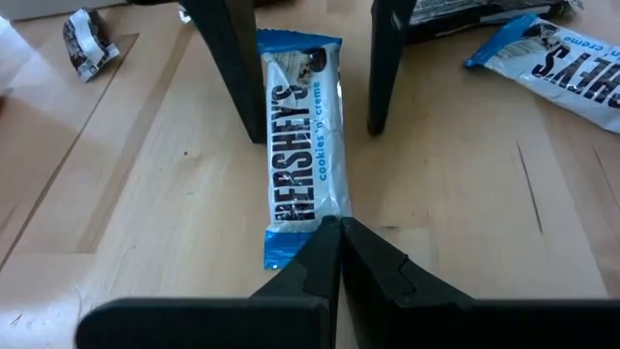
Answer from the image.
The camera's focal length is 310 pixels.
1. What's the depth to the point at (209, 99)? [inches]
6.5 inches.
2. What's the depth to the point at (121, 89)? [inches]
7.3 inches.
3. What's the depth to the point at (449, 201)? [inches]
4.4 inches.
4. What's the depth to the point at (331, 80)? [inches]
4.6 inches.
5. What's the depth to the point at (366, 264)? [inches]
2.9 inches.
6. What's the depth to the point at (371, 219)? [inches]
4.5 inches.
